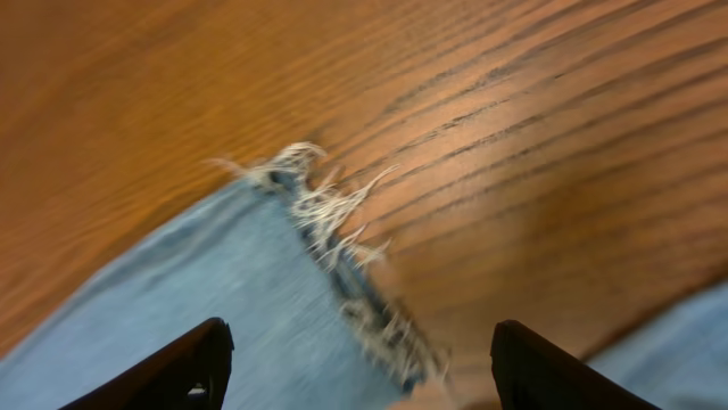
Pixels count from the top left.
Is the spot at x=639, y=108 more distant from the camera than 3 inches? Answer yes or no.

yes

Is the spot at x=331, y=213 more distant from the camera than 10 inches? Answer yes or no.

no

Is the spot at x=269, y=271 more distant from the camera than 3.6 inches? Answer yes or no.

yes

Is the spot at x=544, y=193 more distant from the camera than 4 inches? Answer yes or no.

yes

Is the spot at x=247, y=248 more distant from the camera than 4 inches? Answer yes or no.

yes

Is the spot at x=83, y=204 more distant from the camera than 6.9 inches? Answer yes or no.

yes

